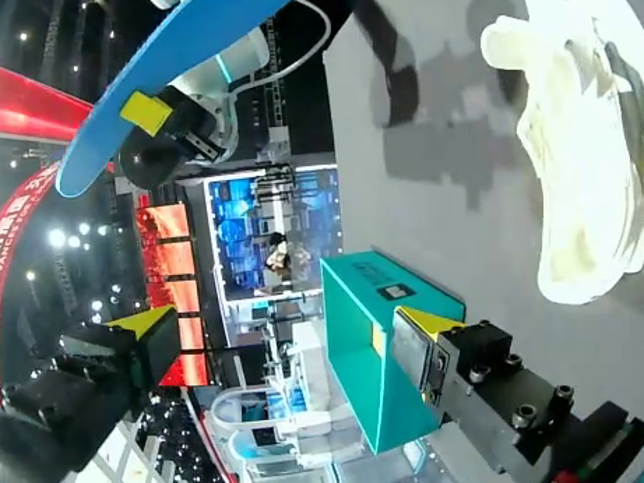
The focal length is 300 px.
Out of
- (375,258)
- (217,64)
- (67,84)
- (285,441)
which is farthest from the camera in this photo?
(285,441)

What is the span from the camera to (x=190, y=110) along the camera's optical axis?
24.7 centimetres

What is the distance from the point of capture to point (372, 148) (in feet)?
2.159

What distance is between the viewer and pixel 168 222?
5929mm

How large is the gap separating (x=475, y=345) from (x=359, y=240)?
30.47 inches

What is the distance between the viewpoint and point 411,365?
0.098 metres

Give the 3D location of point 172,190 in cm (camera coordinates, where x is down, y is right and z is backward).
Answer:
(-107.9, -332.5, -592.9)

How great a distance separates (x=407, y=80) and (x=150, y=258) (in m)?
6.827

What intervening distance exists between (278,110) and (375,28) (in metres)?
1.850

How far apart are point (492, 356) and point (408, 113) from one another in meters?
0.497

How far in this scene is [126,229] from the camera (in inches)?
225.18

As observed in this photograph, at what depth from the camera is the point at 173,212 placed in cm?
593.9

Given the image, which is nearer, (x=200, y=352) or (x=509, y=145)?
(x=509, y=145)

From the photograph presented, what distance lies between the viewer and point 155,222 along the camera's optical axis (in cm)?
586.9

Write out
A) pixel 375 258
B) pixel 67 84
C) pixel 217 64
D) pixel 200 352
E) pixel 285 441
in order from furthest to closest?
pixel 200 352, pixel 285 441, pixel 67 84, pixel 375 258, pixel 217 64

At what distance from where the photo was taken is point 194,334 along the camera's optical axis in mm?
5987

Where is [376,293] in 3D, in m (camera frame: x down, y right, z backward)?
(0.090, 0.093, -0.497)

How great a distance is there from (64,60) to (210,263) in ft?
17.455

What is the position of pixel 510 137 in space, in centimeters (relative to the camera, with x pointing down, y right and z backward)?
(-11.1, 22.1, -27.6)

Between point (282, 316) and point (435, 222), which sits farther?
point (282, 316)

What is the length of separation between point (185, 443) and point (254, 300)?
4.589m

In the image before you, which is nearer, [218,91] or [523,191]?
[523,191]

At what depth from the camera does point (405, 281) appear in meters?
0.528
